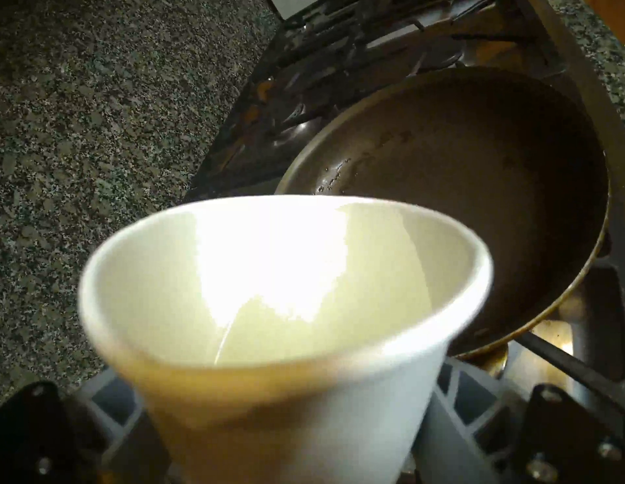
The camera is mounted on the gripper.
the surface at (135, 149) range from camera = 0.47m
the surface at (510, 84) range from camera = 0.19m
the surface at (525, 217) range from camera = 0.17m
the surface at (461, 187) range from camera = 0.21m
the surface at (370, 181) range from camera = 0.25m
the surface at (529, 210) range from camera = 0.17m
